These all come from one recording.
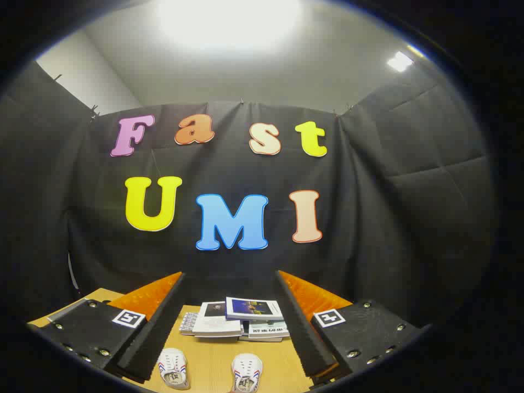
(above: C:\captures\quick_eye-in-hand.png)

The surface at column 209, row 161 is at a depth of 36 in.
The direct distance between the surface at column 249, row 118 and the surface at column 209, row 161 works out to 17 in.
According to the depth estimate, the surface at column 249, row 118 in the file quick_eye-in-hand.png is 41 in from the camera.
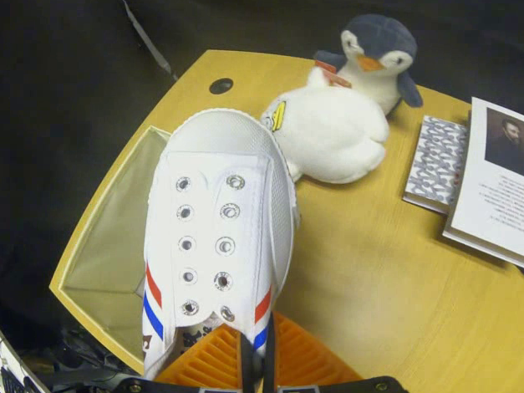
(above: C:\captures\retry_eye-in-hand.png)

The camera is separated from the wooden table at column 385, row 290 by 13 in.
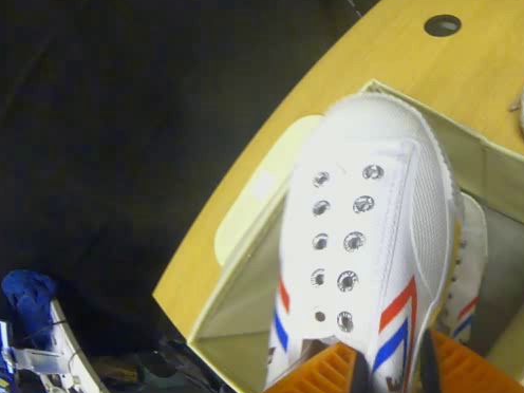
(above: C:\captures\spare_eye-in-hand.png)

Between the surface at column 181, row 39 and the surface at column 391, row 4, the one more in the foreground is the surface at column 391, row 4.
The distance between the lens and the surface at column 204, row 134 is 37 in.
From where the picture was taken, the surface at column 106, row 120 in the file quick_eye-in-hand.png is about 36 in away.
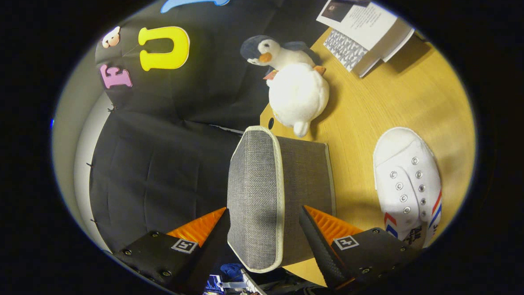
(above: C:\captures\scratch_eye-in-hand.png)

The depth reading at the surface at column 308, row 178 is 8 in.
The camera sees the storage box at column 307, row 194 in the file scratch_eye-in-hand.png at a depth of 8 in.
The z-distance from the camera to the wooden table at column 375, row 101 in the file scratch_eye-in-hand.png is 7 in.
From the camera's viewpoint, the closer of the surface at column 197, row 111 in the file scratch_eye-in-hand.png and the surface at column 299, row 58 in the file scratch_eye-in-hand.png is the surface at column 299, row 58 in the file scratch_eye-in-hand.png.
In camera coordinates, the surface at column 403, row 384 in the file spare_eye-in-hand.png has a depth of 4 in.
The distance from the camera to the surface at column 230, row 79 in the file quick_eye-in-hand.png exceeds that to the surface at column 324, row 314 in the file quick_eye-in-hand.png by 84 in.
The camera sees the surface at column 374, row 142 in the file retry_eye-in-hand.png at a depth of 13 in.
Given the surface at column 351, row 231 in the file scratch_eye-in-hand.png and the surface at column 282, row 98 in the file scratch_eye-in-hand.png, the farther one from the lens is the surface at column 282, row 98 in the file scratch_eye-in-hand.png.
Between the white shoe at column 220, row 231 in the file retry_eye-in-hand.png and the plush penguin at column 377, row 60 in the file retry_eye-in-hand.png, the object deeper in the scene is the plush penguin.
